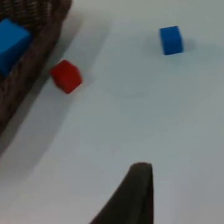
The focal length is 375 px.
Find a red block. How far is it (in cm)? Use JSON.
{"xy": [66, 76], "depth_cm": 49.7}
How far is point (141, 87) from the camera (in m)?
0.514
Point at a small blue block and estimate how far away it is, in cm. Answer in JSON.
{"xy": [170, 40], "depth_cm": 53.2}
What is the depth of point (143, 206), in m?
0.088
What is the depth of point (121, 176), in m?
0.428
